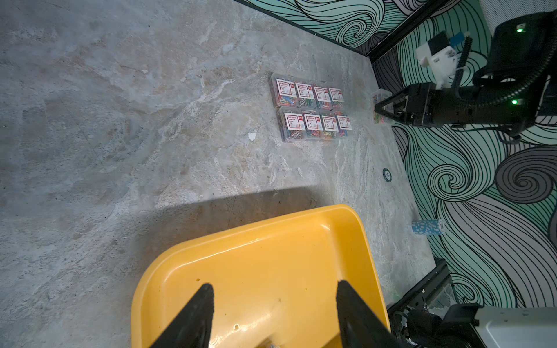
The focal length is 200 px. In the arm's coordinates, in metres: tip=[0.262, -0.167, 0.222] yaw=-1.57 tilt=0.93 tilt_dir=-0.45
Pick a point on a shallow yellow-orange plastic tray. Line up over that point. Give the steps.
Shallow yellow-orange plastic tray: pixel (273, 265)
Going straight down, the gripper lands at: (197, 264)
Offset right in the image ~ 0.117 m
Offset up in the image ~ -0.005 m
Image right, in the arm's axes = (cos(yaw), sin(yaw)) = (cos(-1.57), sin(-1.57)) = (0.001, -1.000)
Image up, in the arm's axes = (-sin(yaw), cos(yaw)) = (1.000, 0.001)
Move = offset right * image right + offset up * image up = 0.117 * (0.001, -1.000) + (-0.005) * (1.000, 0.001) = (-0.005, -0.117) m
New position = tip + move = (0.262, -0.167) + (-0.005, -0.117) = (0.257, -0.284) m
Distance to move = sqrt((-0.005)**2 + (-0.117)**2) = 0.117 m
Lined up already (within 0.02 m)? 0.117 >= 0.02, so no
